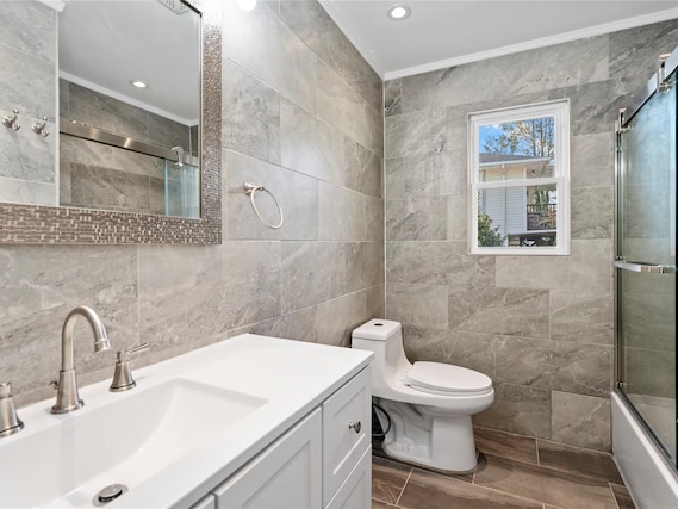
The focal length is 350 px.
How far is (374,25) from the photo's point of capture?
2.06 meters

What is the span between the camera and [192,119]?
3.71 ft

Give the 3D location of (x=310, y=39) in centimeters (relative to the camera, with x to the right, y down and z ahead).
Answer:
(-14, -106, 174)

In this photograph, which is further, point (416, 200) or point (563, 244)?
point (416, 200)

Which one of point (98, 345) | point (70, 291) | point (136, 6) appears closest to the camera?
point (98, 345)

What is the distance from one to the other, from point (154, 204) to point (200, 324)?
1.35 feet

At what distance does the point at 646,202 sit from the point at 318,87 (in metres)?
1.75

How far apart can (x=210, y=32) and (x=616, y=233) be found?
229 cm

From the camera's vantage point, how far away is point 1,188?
28.5 inches

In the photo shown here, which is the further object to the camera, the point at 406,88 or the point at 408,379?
the point at 406,88

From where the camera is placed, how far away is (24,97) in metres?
0.77

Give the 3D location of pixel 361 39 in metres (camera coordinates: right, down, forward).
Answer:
(0.14, -1.34, 2.19)

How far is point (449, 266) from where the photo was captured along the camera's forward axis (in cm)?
243

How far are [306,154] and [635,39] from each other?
2024 millimetres

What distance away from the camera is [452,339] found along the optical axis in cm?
241

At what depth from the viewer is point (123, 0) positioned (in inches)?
38.5

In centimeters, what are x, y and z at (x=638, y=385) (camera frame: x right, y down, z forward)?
(157, 69, 180)

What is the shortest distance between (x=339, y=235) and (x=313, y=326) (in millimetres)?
535

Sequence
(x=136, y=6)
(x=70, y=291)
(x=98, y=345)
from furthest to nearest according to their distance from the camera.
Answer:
(x=136, y=6) > (x=70, y=291) > (x=98, y=345)

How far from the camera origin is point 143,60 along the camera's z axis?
1035 mm

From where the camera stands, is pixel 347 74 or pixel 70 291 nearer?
pixel 70 291

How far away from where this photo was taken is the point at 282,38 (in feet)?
5.07

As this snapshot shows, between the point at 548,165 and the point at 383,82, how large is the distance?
131 centimetres
